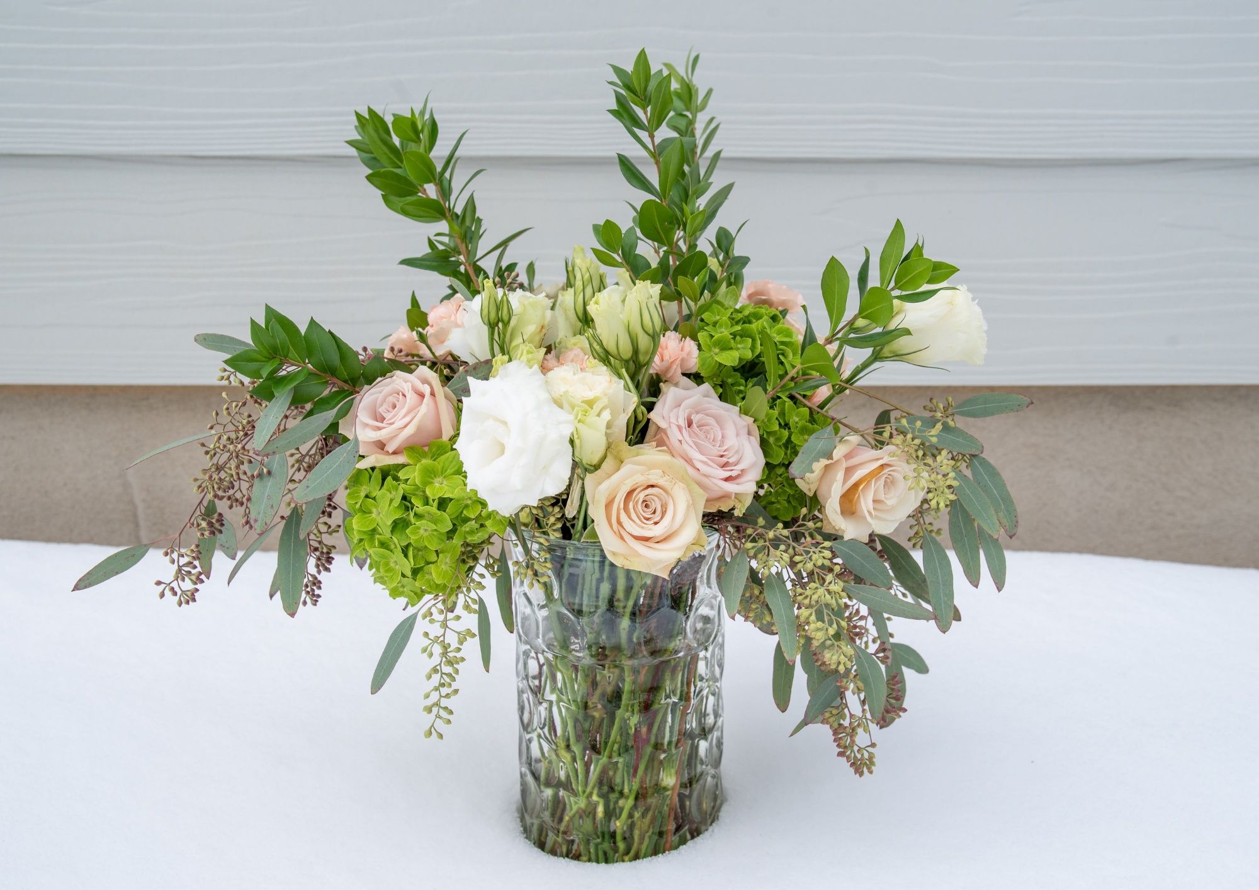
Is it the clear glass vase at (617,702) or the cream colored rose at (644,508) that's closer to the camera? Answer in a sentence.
For the clear glass vase at (617,702) versus the cream colored rose at (644,508), closer to the camera is the cream colored rose.
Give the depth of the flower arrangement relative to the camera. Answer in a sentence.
Looking through the camera, the flower arrangement is about 775 mm away.
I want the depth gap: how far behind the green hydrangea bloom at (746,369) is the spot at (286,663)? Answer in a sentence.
Depth-wise, the spot at (286,663) exceeds the green hydrangea bloom at (746,369) by 327 mm.
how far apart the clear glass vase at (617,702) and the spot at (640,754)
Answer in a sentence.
The clear glass vase at (617,702) and the spot at (640,754) are 39 mm apart.
